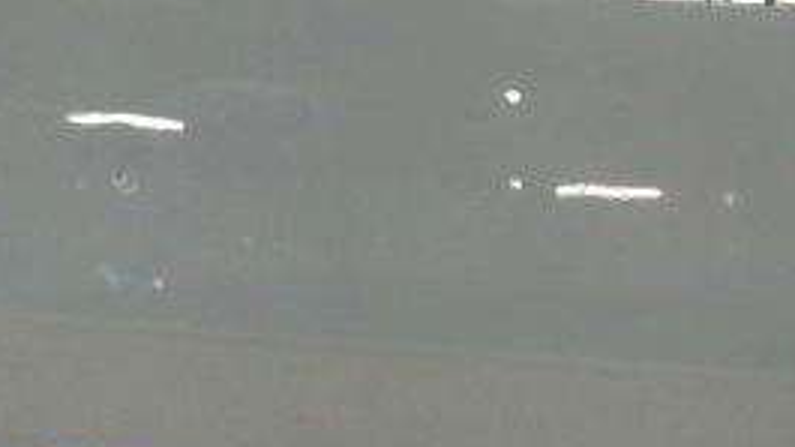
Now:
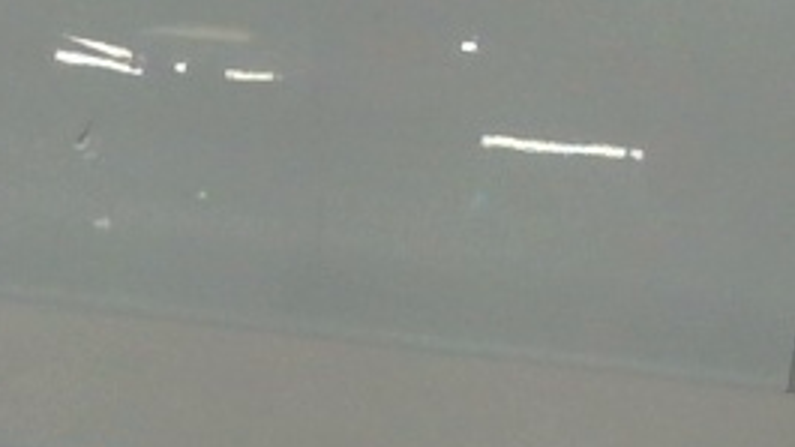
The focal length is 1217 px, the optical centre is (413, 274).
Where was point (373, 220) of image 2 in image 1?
[396, 241]
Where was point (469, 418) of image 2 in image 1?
[494, 421]
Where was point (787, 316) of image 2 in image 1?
out of view
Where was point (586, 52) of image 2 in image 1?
[589, 72]
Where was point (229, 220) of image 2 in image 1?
[261, 248]
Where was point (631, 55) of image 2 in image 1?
[633, 72]
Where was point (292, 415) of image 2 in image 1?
[325, 425]
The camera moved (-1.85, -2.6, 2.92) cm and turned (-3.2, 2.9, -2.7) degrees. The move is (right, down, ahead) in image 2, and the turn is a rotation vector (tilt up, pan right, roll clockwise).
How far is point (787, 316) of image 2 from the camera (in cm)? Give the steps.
Match in image 1: out of view, so can't triangulate
Depth by eye ≈ 59.4 cm
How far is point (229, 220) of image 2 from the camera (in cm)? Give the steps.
Match in image 1: (261, 248)
Lens distortion: small
Corrected for the turn = (261, 248) rotated by (3.2, -2.9, 2.7) degrees = (200, 171)
Parallax in y = 171 − 220 = -49 px
Pixels from centre = 171 − 274 = -103 px
Depth = (focal length × move down − pixels from centre × move ahead) ÷ parallax = (1217 × (-2.6) − (-103) × 2.92) ÷ (-49) = (-3164.2 − (-300.76)) ÷ (-49) = -2863.44 ÷ (-49) = 58.4 cm
